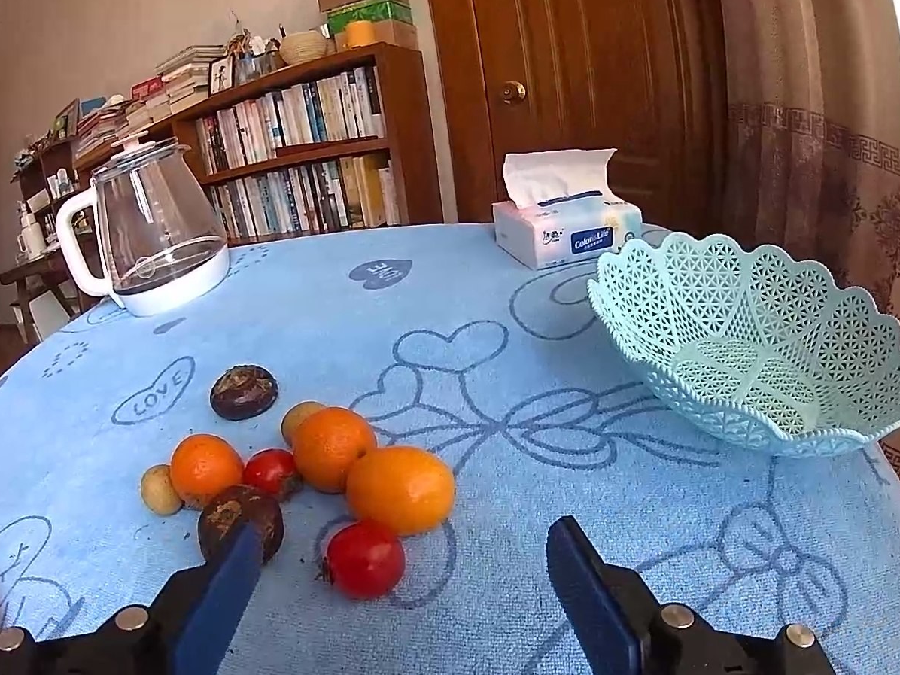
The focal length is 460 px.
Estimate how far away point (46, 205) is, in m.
1.900
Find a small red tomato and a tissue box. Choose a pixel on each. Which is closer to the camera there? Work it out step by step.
Small red tomato: pixel (366, 557), depth ≈ 15.9 cm
Tissue box: pixel (554, 232), depth ≈ 37.2 cm
Depths: 15.9 < 37.2
Closer to the camera: small red tomato
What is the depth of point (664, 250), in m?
0.273
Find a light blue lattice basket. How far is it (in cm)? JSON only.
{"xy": [779, 361], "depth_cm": 22.9}
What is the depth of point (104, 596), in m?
0.174
